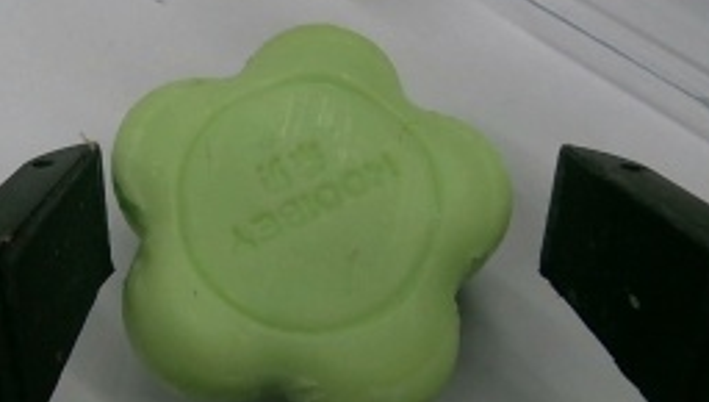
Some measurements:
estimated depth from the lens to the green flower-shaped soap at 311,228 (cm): 8.6
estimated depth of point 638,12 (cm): 14.6
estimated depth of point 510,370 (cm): 12.1
